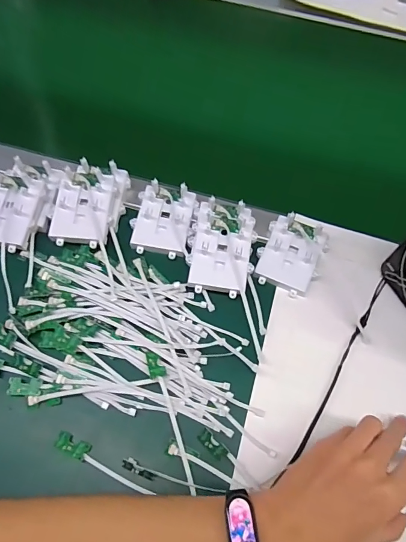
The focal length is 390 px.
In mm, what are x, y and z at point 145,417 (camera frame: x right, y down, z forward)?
(-53, 136, 353)

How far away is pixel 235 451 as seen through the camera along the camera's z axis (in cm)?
34.4

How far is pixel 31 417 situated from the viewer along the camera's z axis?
0.351 m

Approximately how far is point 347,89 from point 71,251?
22.85 inches

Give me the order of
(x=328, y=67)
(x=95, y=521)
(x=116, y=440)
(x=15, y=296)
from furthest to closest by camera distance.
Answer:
(x=328, y=67) → (x=15, y=296) → (x=116, y=440) → (x=95, y=521)

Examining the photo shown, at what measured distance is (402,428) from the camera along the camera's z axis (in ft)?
1.120

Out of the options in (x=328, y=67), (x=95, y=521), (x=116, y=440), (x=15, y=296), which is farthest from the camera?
(x=328, y=67)

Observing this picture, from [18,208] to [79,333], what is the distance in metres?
0.156

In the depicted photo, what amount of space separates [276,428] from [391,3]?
72.0 centimetres

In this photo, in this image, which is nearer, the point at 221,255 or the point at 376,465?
the point at 376,465

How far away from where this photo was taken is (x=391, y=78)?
68.9cm

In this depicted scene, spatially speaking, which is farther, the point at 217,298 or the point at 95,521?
the point at 217,298

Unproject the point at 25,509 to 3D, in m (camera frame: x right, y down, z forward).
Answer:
(-0.127, 0.172, 0.270)

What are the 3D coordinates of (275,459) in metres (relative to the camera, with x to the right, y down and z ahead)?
(0.066, 0.171, 0.341)

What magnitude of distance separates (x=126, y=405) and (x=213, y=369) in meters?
0.090

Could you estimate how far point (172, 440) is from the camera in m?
0.343

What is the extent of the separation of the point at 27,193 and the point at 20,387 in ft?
0.680

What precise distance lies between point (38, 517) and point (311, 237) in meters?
0.362

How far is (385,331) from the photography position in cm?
40.5

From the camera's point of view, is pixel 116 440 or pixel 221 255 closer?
pixel 116 440

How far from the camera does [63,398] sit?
35.9 centimetres

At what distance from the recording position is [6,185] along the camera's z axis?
0.438 meters

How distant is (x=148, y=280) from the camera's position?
41.8cm
